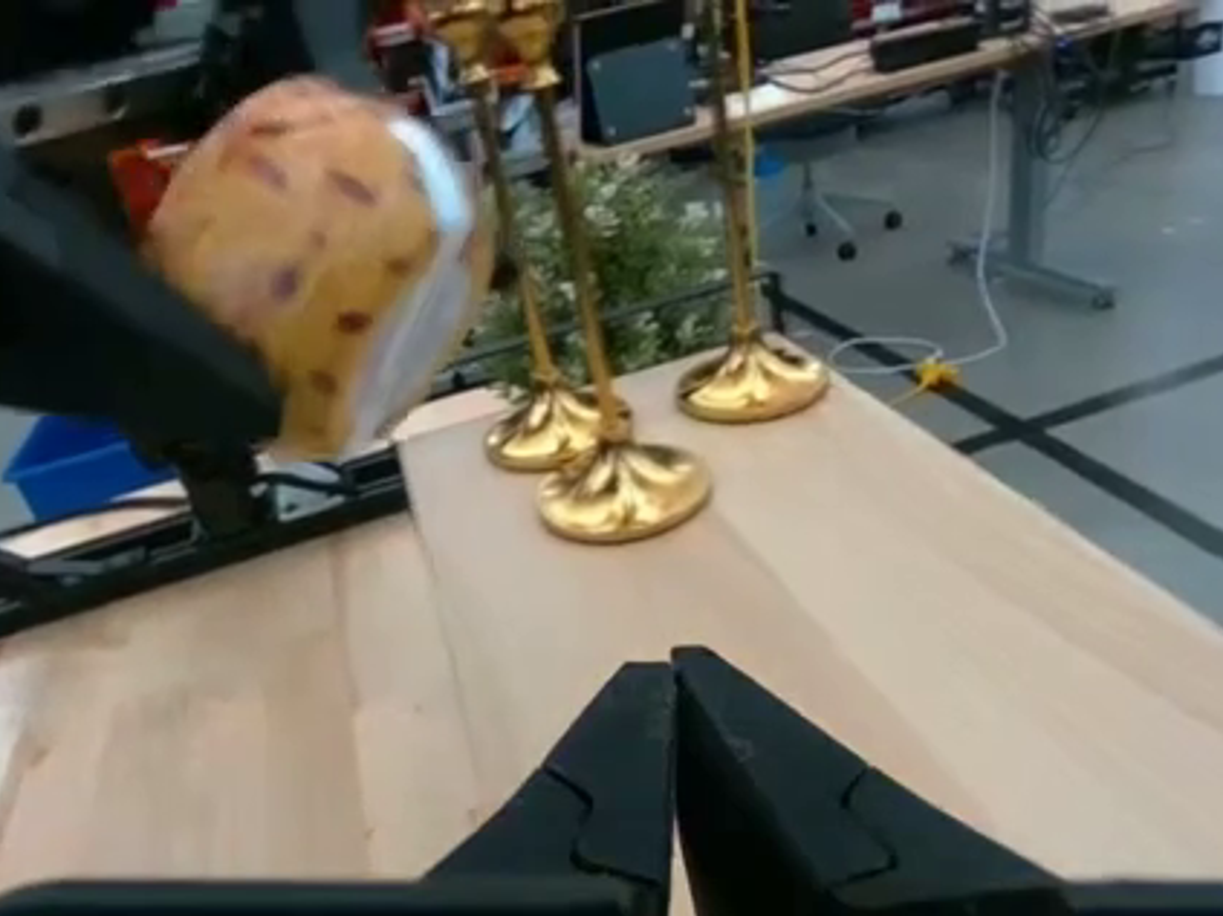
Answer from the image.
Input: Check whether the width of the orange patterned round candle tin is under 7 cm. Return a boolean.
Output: true
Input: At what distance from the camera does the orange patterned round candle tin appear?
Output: roughly 13.6 cm
